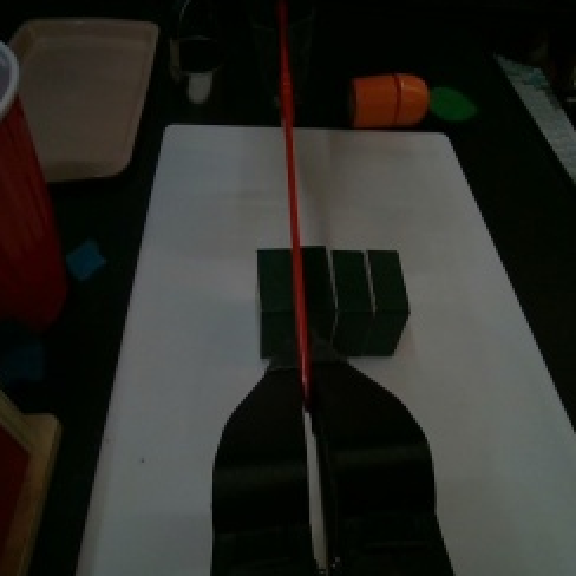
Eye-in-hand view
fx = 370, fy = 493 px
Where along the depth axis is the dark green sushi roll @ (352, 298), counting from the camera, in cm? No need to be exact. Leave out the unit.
21
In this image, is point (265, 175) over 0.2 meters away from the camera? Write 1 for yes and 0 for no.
1
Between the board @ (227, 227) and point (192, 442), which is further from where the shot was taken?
board @ (227, 227)
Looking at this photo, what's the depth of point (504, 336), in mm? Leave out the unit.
257
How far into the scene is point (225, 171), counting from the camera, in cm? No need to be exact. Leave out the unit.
34
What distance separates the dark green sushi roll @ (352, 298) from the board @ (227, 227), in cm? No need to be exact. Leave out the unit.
13
